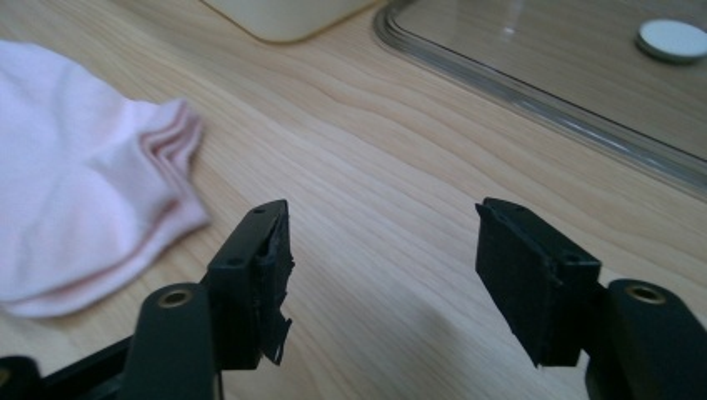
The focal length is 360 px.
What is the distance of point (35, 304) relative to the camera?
0.416ft

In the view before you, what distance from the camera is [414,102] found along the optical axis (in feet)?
0.607

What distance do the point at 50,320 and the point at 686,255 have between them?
230 mm

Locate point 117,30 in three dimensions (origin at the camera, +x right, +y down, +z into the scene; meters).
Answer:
(-0.148, -0.107, 0.227)

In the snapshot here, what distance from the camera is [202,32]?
224mm

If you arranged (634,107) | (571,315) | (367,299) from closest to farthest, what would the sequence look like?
(571,315), (367,299), (634,107)

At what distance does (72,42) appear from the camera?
220 millimetres

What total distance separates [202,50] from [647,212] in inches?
9.38

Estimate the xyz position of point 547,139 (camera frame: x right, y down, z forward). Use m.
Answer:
(0.092, -0.029, 0.170)

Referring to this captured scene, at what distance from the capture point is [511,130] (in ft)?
0.568

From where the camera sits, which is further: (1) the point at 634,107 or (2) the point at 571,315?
(1) the point at 634,107

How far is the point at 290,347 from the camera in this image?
0.118 metres

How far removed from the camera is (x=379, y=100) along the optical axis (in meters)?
0.186

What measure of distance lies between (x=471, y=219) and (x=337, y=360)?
0.074 meters

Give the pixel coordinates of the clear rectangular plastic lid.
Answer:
[534,75]

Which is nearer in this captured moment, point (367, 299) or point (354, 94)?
point (367, 299)

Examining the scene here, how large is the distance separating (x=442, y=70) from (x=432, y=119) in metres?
0.039

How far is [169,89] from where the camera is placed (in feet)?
0.634
